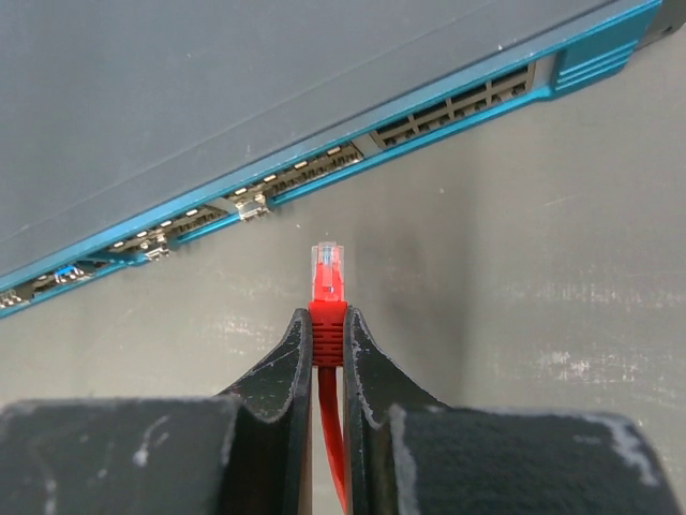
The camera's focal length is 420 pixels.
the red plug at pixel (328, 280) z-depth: 14 cm
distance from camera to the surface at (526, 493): 3 cm
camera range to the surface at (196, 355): 20 cm
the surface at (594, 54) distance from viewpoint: 13 cm
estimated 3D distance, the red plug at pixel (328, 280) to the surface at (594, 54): 11 cm
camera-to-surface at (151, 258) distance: 20 cm
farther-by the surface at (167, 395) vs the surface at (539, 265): 5 cm
